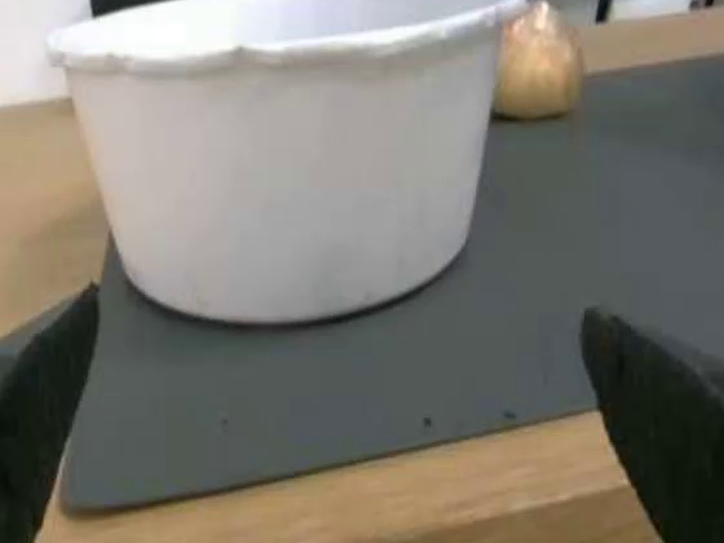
depth check: pixel (595,349) beyond the smooth white bowl located at (290,154)?
Answer: Nope.
Pick the nearer of pixel (547,65) and pixel (455,242).
Answer: pixel (455,242)
Which has the lower depth value, pixel (437,542) or pixel (157,352)?
Answer: pixel (437,542)
How far apart, point to point, are pixel (595,349) and the smooth white bowl located at (290,154) in cm?
Answer: 13.5
Where along the depth axis is pixel (210,305), counting from the camera in cm?
Answer: 26.0
I want to know how far pixel (557,449) is from the camera. (Unit: cm)
Answer: 21.0
